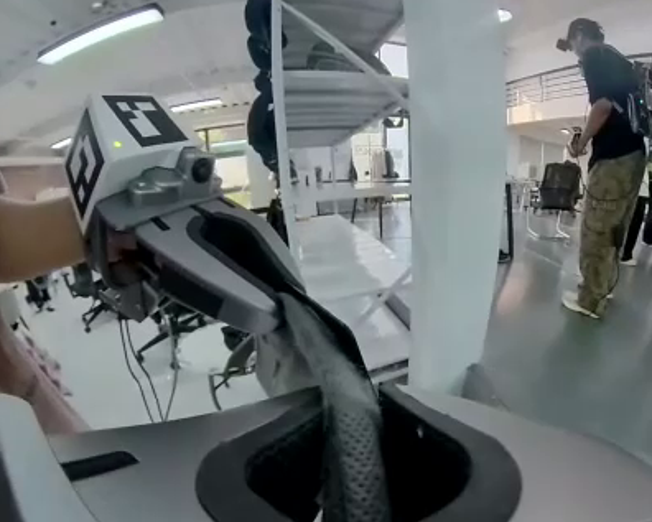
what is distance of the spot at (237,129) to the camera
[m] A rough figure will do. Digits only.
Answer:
5.3
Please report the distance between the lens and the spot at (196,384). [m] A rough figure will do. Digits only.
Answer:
1.4
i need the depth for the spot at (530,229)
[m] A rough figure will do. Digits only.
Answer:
2.9
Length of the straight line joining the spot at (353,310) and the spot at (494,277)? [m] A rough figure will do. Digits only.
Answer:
1.0
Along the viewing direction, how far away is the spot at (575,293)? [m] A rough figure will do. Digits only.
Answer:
1.2
